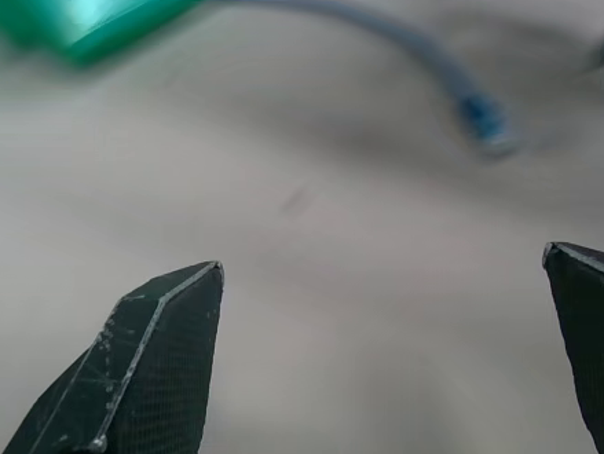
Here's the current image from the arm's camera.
depth from camera for the spot at pixel column 564, row 262
Give it in cm. -> 9.2 cm.
What's the distance to the spot at pixel column 457, row 161 from the camera position? Give it in cm. -> 21.5 cm.
i need the depth for the spot at pixel column 453, row 427
Give it in cm. -> 11.4 cm.
Which is farther out, the spot at pixel column 491, row 117 or the spot at pixel column 582, row 399? -> The spot at pixel column 491, row 117.
Measure the straight-line distance from the spot at pixel column 156, row 299 to the spot at pixel column 453, row 427. Give it in cm. -> 7.3 cm.
